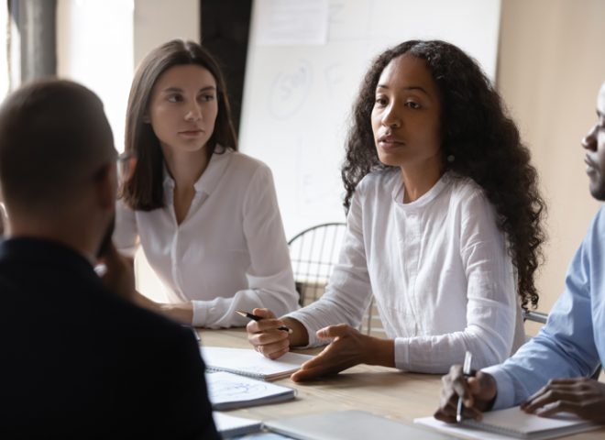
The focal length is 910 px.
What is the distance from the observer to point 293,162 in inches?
149

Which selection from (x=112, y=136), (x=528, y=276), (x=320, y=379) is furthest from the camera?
(x=528, y=276)

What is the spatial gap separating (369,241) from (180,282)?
624mm

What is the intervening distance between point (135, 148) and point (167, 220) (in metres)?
0.24

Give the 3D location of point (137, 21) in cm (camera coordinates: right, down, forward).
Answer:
(-67, -80, 367)

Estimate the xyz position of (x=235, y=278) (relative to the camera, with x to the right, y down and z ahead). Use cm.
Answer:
(-19, 17, 258)

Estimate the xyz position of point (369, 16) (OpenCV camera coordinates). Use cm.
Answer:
(27, -80, 359)

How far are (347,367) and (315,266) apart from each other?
1.91 meters

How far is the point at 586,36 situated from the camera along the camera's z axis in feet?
10.8

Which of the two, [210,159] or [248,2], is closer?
[210,159]

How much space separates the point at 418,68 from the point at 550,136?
55.8 inches

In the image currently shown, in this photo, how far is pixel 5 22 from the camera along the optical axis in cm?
361

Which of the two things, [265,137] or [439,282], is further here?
[265,137]

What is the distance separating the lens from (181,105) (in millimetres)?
2586

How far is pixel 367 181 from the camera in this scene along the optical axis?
90.6 inches

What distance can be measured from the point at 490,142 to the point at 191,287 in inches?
37.6

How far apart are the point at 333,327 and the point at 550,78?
197 centimetres

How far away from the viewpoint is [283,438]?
1.32m

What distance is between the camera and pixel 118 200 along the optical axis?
2.63 m

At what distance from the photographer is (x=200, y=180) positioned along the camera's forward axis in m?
2.61

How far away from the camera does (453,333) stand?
189cm

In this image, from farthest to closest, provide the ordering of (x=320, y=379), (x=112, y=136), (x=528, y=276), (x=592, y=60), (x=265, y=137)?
1. (x=265, y=137)
2. (x=592, y=60)
3. (x=528, y=276)
4. (x=320, y=379)
5. (x=112, y=136)

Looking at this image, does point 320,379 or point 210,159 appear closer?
point 320,379
